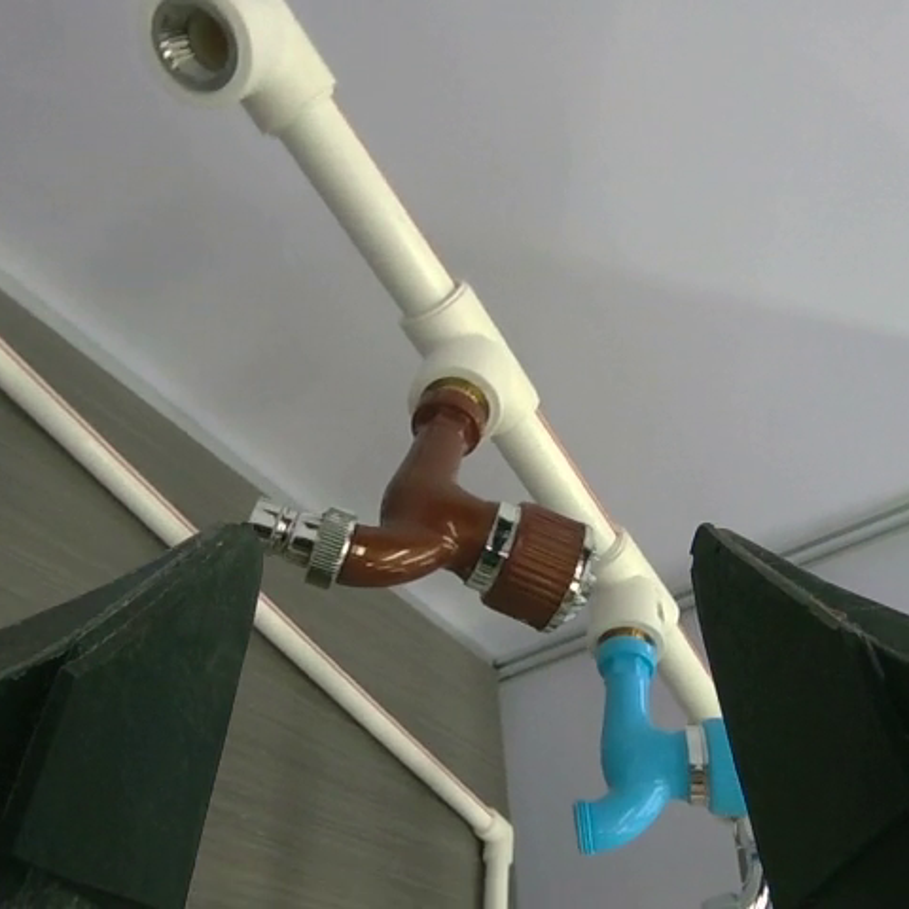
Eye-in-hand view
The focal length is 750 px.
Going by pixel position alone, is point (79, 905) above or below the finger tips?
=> Point (79, 905) appears below the finger tips in the image.
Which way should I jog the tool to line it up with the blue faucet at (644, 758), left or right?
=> right
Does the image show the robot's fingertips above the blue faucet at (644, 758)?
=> Yes.
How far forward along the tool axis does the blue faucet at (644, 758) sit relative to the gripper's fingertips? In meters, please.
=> Something like 0.013 m.
